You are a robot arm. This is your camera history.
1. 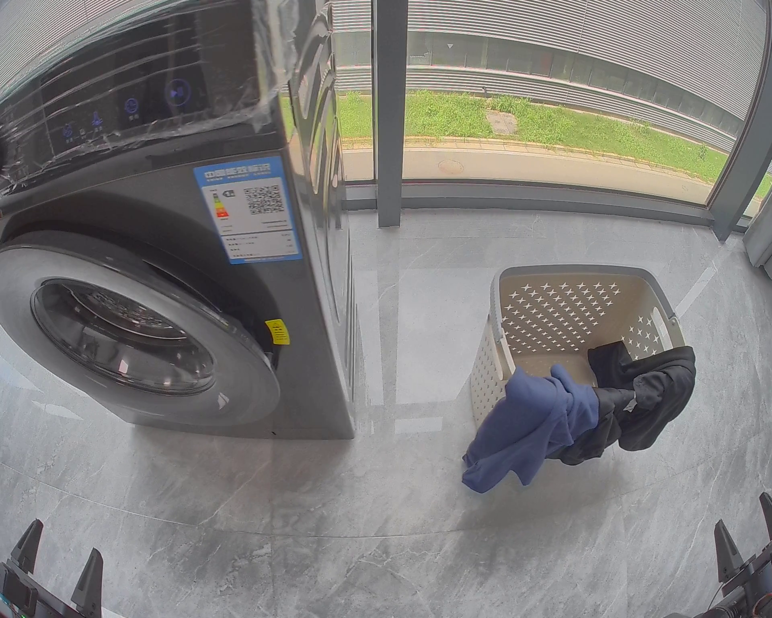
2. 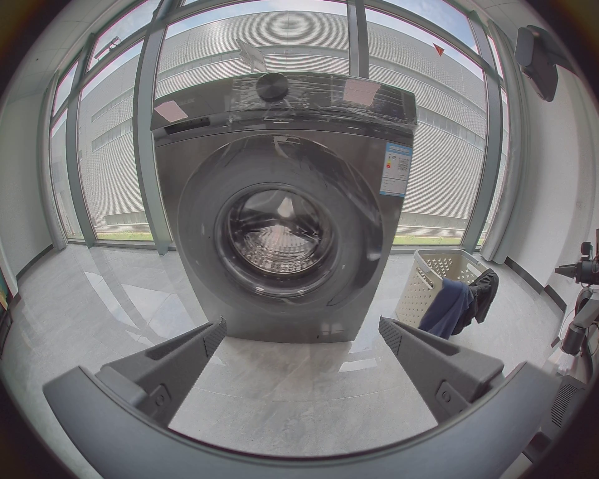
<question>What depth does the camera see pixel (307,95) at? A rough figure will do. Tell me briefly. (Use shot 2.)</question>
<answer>Approximately 23 cm.</answer>
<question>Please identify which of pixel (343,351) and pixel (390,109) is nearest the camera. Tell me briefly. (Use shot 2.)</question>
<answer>That's pixel (390,109).</answer>
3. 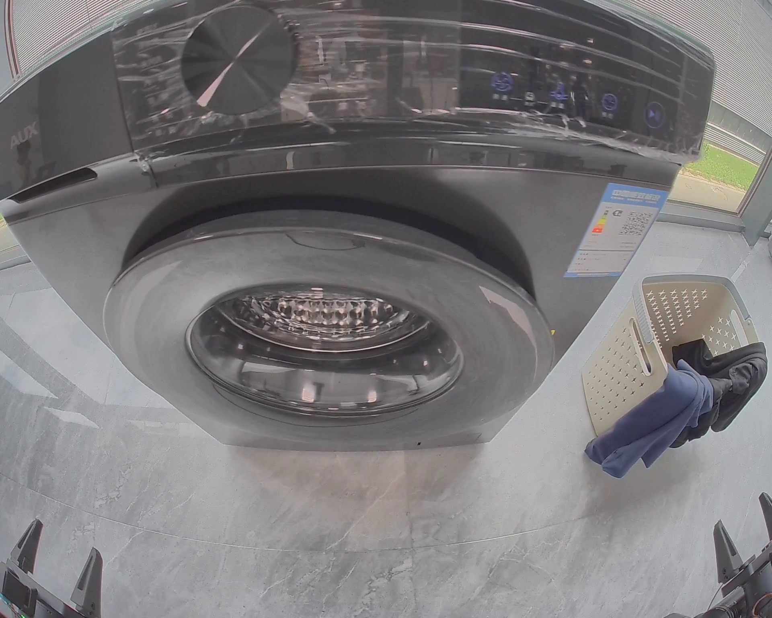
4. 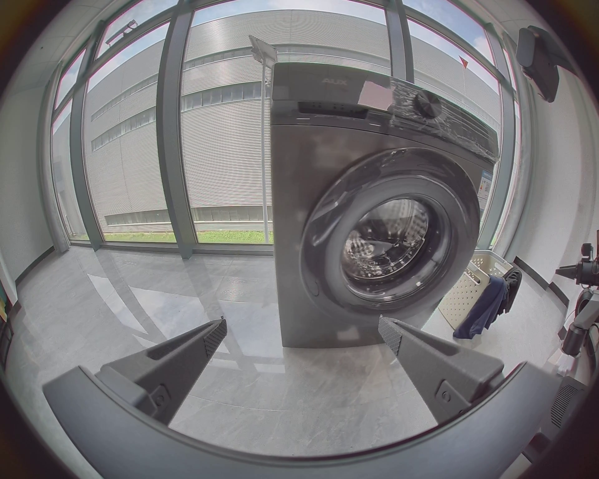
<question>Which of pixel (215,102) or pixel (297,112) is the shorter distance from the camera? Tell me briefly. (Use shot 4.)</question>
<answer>Pixel (297,112), by the look of it.</answer>
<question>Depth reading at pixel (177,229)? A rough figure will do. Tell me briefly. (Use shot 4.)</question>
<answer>Approximately 98 cm.</answer>
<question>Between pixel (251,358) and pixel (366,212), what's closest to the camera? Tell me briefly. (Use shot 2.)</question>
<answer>Pixel (366,212) is closer.</answer>
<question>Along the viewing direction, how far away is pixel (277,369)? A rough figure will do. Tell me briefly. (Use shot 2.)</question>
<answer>Close to 49 cm.</answer>
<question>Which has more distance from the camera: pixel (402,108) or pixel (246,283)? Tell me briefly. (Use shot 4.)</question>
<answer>I'd go with pixel (246,283).</answer>
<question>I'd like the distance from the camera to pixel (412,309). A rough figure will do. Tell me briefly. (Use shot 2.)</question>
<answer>About 58 cm.</answer>
